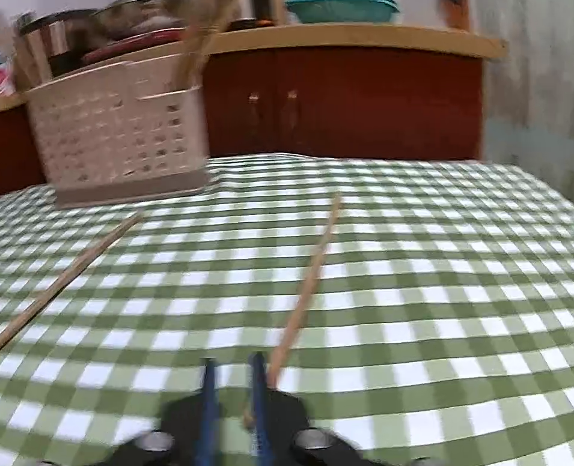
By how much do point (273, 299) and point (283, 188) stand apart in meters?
0.178

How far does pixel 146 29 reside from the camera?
0.838m

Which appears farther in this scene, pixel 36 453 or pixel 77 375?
pixel 77 375

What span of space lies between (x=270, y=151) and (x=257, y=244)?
0.465m

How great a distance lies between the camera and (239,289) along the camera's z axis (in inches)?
8.23

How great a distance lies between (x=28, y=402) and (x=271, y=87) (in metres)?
0.620

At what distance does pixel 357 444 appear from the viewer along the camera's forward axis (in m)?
0.116

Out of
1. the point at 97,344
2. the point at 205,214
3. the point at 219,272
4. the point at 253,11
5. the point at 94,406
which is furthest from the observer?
the point at 253,11

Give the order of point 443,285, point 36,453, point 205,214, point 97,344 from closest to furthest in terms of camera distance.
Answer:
point 36,453
point 97,344
point 443,285
point 205,214

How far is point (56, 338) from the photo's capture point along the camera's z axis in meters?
0.168

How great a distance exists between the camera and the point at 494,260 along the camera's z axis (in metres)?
0.229

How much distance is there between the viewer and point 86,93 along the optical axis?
0.303 metres

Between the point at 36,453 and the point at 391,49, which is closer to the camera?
the point at 36,453

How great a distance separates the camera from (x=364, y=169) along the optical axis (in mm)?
410

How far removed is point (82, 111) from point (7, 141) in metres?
0.717

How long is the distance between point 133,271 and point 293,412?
0.584 feet

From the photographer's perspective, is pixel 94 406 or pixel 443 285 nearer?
pixel 94 406

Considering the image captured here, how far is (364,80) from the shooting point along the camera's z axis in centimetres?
58.2

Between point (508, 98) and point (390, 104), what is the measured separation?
0.913 metres

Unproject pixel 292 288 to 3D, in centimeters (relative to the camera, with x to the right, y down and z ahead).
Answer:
(0.3, 3.1, 20.9)

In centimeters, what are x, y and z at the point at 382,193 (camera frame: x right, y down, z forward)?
(9.1, -3.9, 34.1)

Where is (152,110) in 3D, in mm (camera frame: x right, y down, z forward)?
(-123, -119, 320)

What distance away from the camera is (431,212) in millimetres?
302
